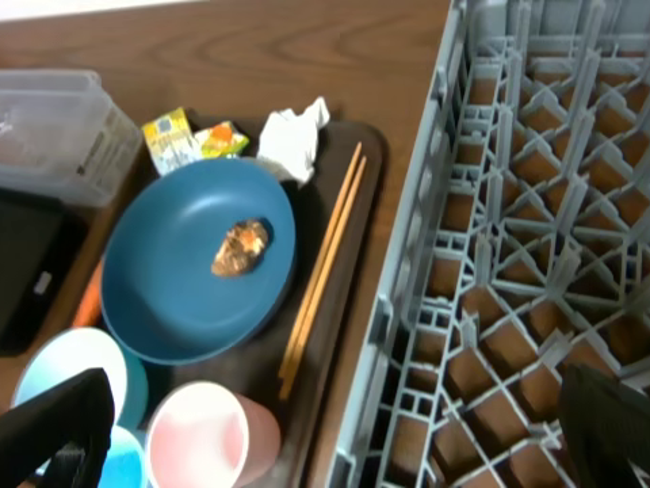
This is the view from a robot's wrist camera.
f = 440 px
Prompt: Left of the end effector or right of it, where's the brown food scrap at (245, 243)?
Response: Pretty sure it's left.

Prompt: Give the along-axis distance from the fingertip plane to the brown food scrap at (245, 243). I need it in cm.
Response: About 31 centimeters, forward only.

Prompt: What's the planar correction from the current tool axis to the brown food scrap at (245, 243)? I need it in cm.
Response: Move the gripper 9 centimeters to the left and 11 centimeters down.

